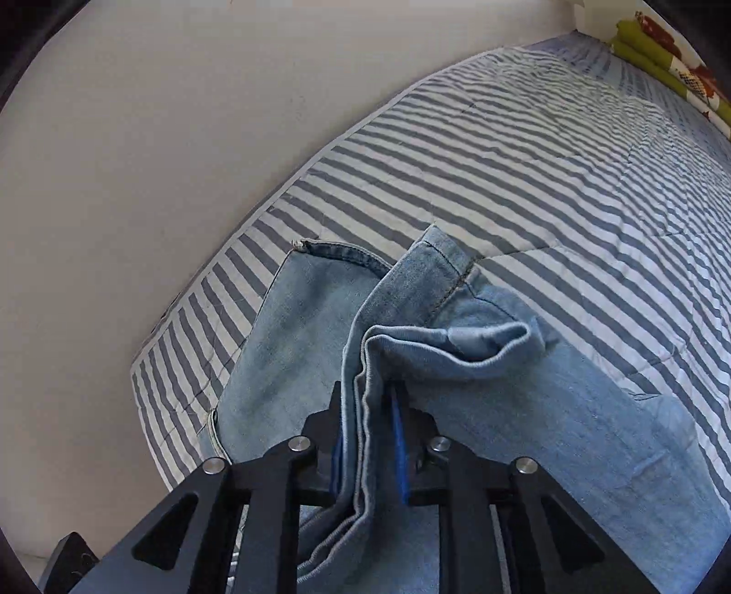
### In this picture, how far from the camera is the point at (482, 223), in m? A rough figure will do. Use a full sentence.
Relative to the camera, the point at (482, 223) sits at a depth of 0.21 meters.

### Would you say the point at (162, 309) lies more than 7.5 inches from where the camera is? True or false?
true

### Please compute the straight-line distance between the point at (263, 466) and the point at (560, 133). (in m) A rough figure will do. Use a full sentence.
The direct distance between the point at (263, 466) and the point at (560, 133) works out to 0.41 meters.

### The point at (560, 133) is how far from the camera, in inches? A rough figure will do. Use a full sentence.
Along the camera's viewing axis, the point at (560, 133) is 9 inches out.

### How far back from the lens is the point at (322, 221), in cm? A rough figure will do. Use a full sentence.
Measured from the camera, the point at (322, 221) is 26 centimeters away.

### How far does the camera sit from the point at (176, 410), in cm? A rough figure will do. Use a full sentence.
The point at (176, 410) has a depth from the camera of 22 centimeters.

